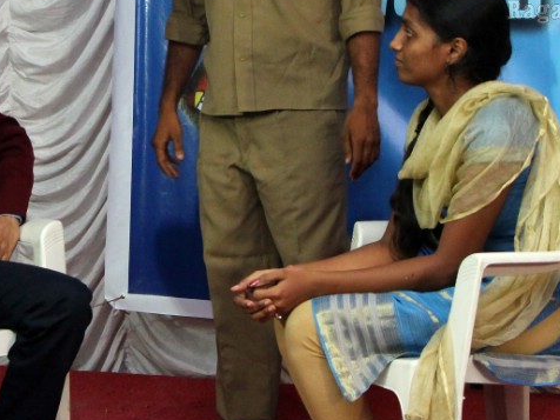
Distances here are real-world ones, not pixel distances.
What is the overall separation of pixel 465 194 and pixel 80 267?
2.40 meters

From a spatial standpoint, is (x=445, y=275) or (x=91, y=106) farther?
(x=91, y=106)

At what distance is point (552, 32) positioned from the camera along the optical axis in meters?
4.24

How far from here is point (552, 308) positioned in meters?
2.98

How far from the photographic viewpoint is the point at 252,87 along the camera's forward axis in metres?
3.72

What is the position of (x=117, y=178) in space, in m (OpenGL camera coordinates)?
(-0.53, 0.10, -4.64)

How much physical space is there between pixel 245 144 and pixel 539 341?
1.12 m

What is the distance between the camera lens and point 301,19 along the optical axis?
3.71m

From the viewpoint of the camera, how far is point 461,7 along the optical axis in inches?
116

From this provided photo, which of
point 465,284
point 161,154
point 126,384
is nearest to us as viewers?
point 465,284

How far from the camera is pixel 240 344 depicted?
12.7 ft

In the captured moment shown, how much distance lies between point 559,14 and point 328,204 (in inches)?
38.9

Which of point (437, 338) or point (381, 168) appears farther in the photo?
point (381, 168)

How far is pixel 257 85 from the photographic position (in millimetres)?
3714

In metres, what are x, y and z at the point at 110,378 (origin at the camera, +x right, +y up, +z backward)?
(-0.57, -0.56, -4.81)

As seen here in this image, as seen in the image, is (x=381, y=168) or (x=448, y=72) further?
(x=381, y=168)

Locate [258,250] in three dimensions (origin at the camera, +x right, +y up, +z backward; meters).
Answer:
(-0.06, -0.11, -3.89)

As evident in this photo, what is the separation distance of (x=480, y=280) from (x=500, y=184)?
21 cm

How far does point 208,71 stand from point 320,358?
1188 millimetres

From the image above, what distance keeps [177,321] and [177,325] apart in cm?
1

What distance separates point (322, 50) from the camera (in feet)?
12.2

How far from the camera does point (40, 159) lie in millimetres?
4962

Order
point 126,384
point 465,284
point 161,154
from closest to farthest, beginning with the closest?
point 465,284 < point 161,154 < point 126,384
